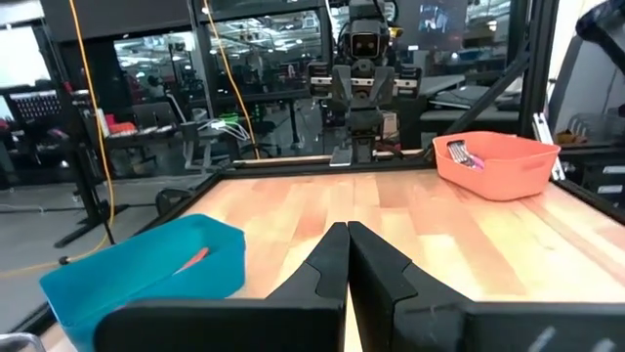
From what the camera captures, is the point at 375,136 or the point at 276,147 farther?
the point at 276,147

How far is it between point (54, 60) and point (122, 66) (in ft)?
2.000

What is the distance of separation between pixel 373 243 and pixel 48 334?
0.428 metres

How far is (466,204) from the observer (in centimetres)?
54.4

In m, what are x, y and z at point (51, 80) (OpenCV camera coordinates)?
(-1.674, -0.624, 1.980)

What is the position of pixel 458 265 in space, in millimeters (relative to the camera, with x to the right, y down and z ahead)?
(177, 106, 389)

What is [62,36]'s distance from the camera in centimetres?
314.0

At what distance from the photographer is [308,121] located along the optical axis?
364.0 centimetres

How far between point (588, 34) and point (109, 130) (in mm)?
2688

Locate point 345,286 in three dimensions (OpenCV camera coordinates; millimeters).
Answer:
(6, 21, 63)

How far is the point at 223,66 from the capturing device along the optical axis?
3485 millimetres

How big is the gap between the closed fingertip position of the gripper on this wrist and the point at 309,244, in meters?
0.370

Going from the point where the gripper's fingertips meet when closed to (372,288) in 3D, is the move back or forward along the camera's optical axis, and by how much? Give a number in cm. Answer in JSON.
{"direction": "back", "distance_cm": 3.8}

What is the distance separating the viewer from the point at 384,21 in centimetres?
51.7

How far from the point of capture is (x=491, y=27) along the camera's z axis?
336.1 cm

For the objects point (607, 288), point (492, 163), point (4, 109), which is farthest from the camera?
point (4, 109)

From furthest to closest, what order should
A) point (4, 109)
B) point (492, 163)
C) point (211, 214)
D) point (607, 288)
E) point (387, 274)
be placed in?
point (4, 109), point (211, 214), point (492, 163), point (607, 288), point (387, 274)

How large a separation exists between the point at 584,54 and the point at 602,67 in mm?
77

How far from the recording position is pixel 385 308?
64 mm

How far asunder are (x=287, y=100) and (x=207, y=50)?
3.361 ft

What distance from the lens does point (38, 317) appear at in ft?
1.133

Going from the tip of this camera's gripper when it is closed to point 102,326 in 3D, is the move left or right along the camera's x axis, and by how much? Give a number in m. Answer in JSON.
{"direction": "left", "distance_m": 0.035}

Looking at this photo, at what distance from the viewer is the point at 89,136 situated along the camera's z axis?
2.122 metres

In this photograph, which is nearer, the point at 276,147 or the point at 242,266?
the point at 242,266

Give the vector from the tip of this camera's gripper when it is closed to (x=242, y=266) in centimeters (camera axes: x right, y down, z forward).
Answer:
(-9.8, 8.6, 27.2)

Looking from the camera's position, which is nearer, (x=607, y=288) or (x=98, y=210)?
(x=607, y=288)

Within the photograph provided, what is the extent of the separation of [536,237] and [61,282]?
584 mm
